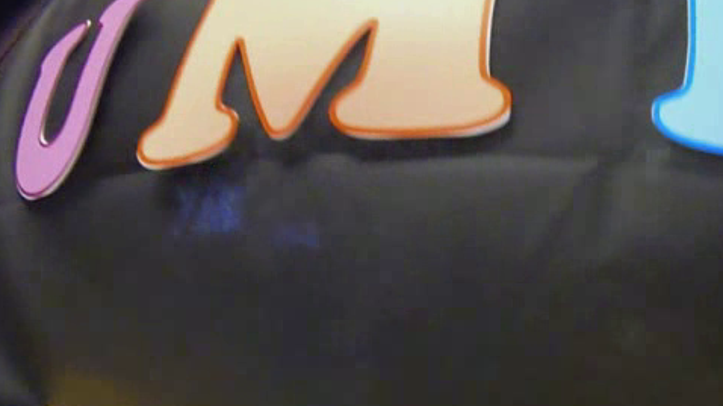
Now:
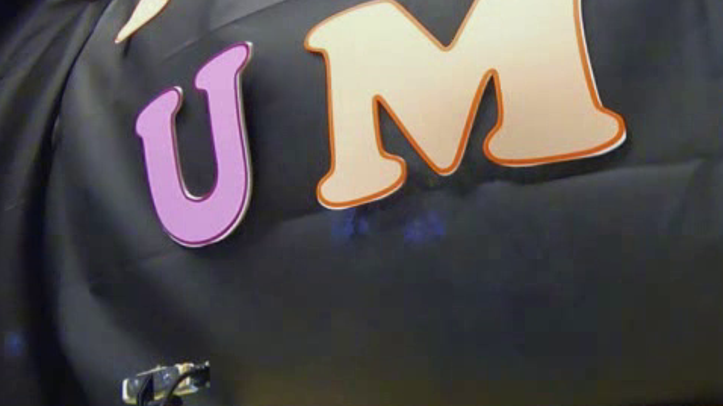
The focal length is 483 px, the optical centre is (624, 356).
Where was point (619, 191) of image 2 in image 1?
[489, 184]
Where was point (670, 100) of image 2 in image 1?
[577, 82]
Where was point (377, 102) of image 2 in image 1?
[236, 45]
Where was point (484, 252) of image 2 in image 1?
[303, 242]
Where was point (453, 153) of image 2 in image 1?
[293, 112]
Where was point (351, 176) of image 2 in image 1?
[178, 129]
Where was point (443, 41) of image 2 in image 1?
out of view
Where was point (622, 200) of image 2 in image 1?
[491, 196]
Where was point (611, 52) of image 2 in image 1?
[521, 16]
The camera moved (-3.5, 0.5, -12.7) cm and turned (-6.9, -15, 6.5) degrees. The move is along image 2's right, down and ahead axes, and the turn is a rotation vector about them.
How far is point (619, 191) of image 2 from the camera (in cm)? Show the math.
In image 1: (489, 184)
Lens distortion: too large to triangulate
Depth by eye ≈ 47.1 cm
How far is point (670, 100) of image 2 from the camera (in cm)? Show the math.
In image 1: (577, 82)
Lens distortion: too large to triangulate
Depth by eye ≈ 42.9 cm
